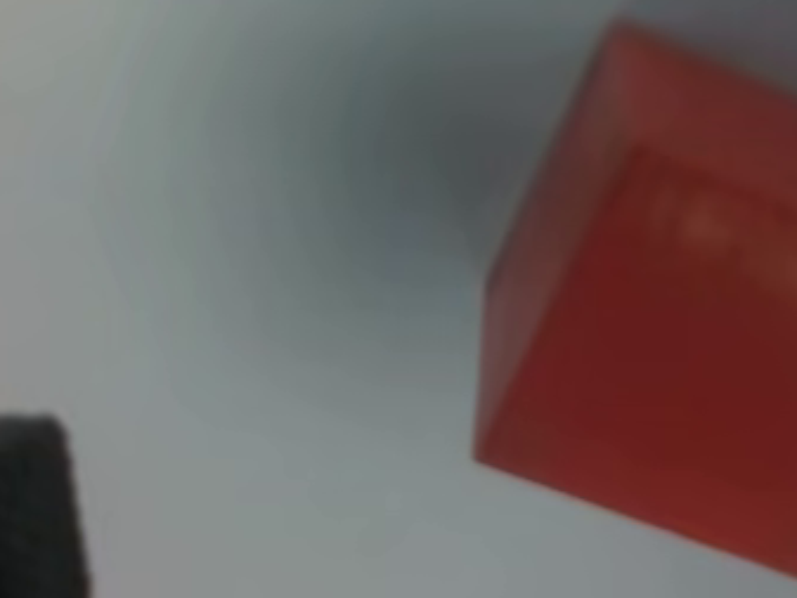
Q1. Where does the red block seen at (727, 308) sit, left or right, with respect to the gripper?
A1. Right.

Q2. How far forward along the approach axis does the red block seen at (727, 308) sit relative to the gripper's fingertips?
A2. ~23 mm.

